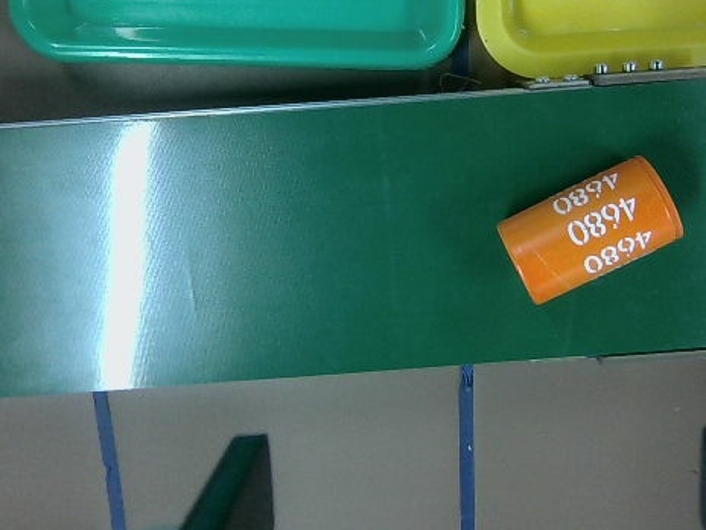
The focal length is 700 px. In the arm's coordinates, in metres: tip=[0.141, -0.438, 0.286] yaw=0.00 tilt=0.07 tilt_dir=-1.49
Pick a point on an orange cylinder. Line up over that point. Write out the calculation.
Orange cylinder: pixel (616, 215)
Going straight down, the gripper lands at: (450, 232)
Offset right in the image ~ 0.082 m
Offset up in the image ~ 0.013 m
Image right, in the arm's axes = (cos(yaw), sin(yaw)) = (cos(0.00), sin(0.00)) = (1.000, 0.000)
Image up, in the arm's axes = (-sin(yaw), cos(yaw)) = (0.000, 1.000)
Move = offset right * image right + offset up * image up = 0.082 * (1.000, 0.000) + 0.013 * (0.000, 1.000) = (0.082, 0.013) m
New position = tip + move = (0.141, -0.438) + (0.082, 0.013) = (0.223, -0.425) m
Length of the move = sqrt(0.082**2 + 0.013**2) = 0.083 m
Lined up to begin with (within 0.02 m)? 0.083 >= 0.02, so no
